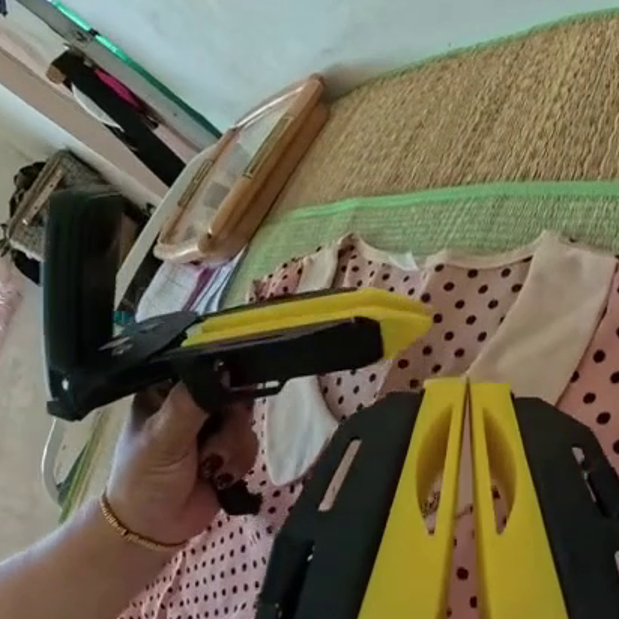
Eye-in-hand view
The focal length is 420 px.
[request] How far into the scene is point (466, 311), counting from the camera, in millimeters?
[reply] 277 millimeters.
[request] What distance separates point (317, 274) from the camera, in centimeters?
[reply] 45.3 centimeters.
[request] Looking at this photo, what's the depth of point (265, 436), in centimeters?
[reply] 38.4 centimeters.
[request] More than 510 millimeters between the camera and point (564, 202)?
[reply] No.
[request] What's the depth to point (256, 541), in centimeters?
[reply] 33.6 centimeters.
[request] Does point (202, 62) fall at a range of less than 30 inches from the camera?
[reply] No.
